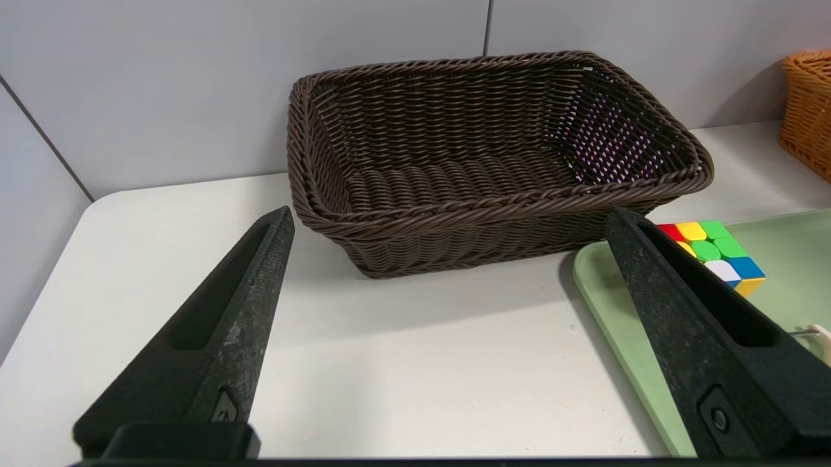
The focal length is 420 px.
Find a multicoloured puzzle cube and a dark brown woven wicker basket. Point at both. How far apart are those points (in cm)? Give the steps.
Multicoloured puzzle cube: pixel (702, 237), depth ≈ 29.9 cm
Dark brown woven wicker basket: pixel (469, 159), depth ≈ 44.0 cm
Offset in the image plane ≈ 16.9 cm
Depth offset = 44.0 - 29.9 = 14.1 cm
Straight-line distance = sqrt(offset in the image plane^2 + depth offset^2) = sqrt(16.9^2 + 14.1^2) = 22.0 cm
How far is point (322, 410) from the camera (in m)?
0.274
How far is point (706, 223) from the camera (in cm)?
30.9
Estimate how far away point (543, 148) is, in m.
0.452
